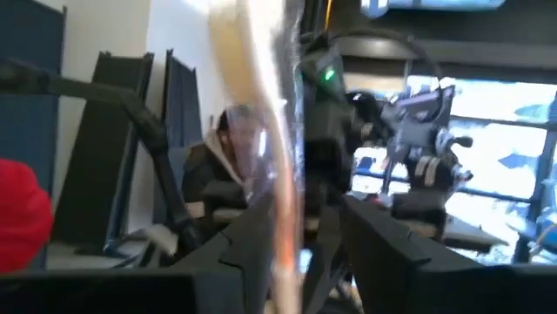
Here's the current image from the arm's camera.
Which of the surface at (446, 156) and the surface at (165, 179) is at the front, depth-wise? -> surface at (446, 156)
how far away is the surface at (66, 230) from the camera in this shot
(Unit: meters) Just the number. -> 2.39
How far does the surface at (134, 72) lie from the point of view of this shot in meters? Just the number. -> 2.64
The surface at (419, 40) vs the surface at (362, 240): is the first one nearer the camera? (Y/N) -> N.
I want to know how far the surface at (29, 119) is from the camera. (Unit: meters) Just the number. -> 1.68
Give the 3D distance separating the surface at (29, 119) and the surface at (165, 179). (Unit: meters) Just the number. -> 1.56
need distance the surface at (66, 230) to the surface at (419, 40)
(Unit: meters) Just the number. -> 3.83
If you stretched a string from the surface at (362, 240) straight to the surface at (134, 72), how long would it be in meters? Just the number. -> 3.04
